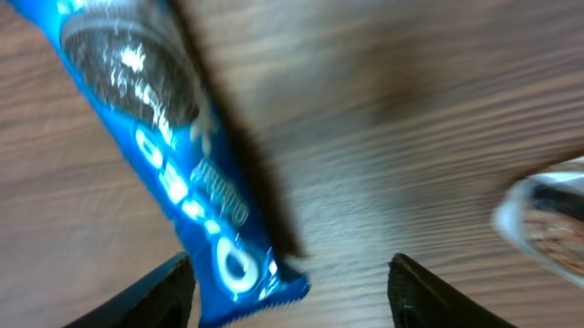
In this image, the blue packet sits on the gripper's left.
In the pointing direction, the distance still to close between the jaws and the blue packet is 0.040m.
